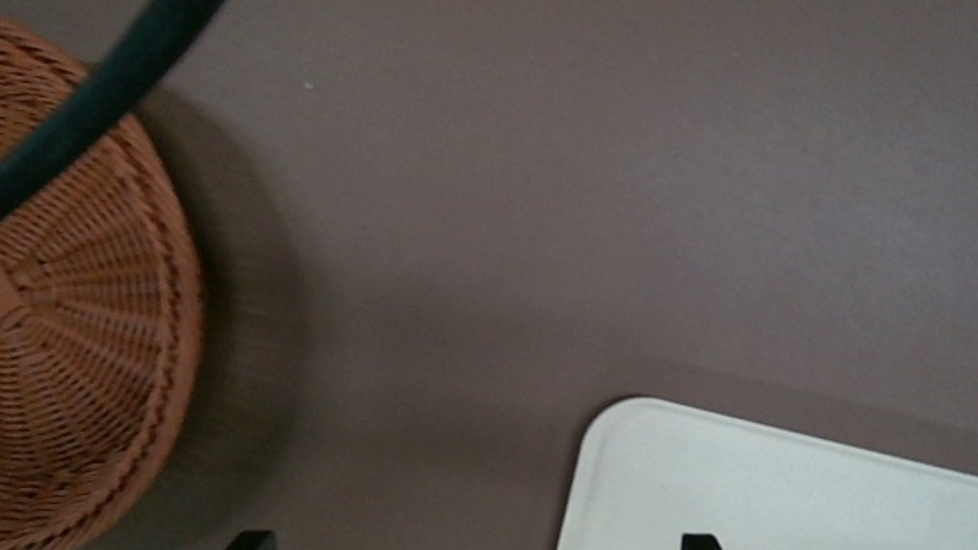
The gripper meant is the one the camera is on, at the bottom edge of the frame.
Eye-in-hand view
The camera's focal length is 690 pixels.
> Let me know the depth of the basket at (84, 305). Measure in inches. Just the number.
15.0
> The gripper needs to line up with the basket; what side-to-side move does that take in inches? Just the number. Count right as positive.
-9.4
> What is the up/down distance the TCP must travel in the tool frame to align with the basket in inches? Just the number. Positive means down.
-1.0
